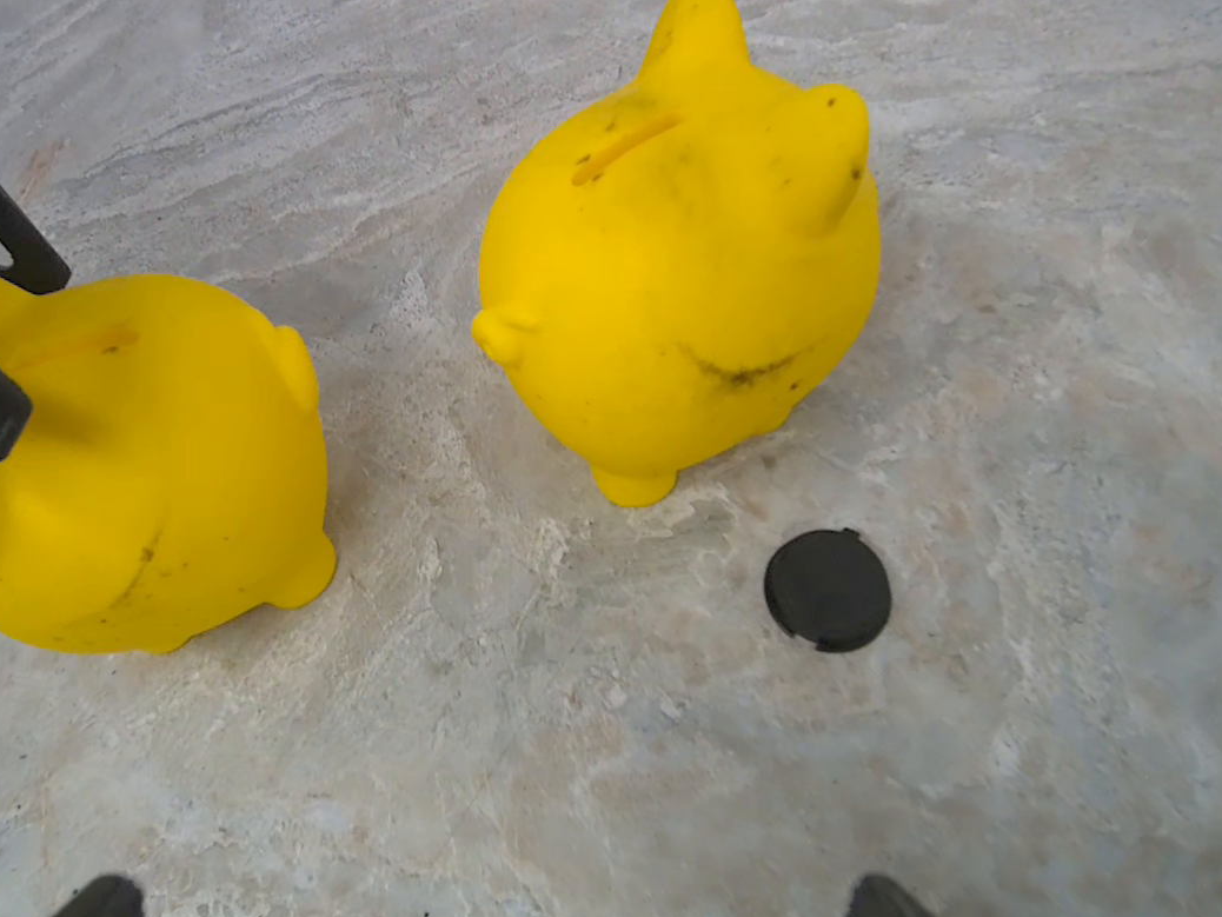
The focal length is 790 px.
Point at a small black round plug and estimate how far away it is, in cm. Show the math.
Position in the image: (827, 589)
Edges: (768, 607), (888, 577)
Span in the image = sqrt((888 - 768)^2 + (607 - 577)^2) = 124 px
Physical span: about 3.7 cm
Depth = focal length * physical span / span in the image = 790 * 3.7 / 124 = 23.6 cm
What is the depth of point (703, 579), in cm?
25.1
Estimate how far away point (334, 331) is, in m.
0.33
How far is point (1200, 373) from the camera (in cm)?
25.2
